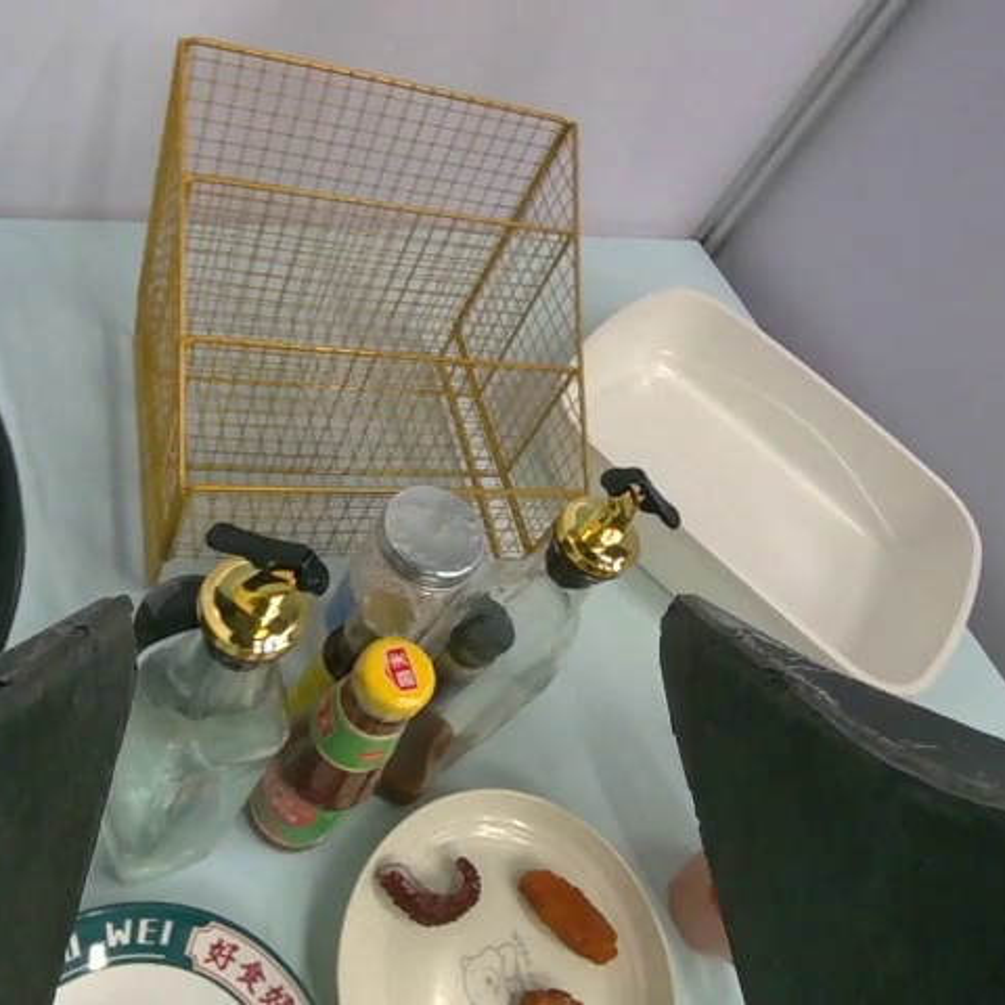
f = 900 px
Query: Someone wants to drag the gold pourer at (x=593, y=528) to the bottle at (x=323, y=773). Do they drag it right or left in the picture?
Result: left
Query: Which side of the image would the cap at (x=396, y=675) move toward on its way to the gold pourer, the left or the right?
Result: right
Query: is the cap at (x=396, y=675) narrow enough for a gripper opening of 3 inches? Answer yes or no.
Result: yes
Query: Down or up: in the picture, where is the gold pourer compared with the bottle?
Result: up
